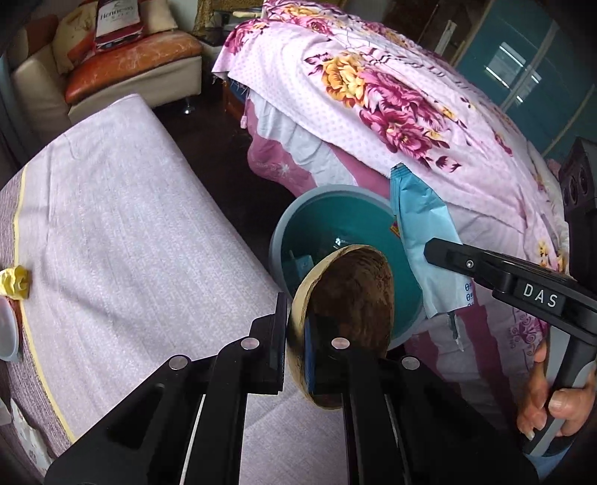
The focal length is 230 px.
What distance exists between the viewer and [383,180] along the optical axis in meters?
0.349

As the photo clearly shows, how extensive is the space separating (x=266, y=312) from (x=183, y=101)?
49.13 inches

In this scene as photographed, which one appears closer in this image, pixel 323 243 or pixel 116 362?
pixel 116 362

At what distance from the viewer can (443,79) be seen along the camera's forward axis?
18.14 inches

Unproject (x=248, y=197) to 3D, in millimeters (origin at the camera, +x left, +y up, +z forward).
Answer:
(167, 176, 864)

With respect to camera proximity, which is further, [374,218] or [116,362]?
[374,218]

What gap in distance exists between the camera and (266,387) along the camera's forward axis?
0.208 feet

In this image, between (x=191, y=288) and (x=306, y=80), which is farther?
(x=306, y=80)

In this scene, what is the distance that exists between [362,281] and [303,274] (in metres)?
0.204

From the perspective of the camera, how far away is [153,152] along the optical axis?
21.7 centimetres

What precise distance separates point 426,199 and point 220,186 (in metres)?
0.847

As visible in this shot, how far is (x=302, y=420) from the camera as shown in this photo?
0.137m

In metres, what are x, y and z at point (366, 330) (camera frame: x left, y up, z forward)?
(-0.049, -0.058, 0.139)

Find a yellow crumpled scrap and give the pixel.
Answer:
(16, 283)

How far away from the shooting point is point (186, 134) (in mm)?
937

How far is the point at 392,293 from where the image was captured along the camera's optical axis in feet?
0.475

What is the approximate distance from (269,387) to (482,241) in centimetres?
35.1

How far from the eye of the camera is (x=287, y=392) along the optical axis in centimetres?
14.5
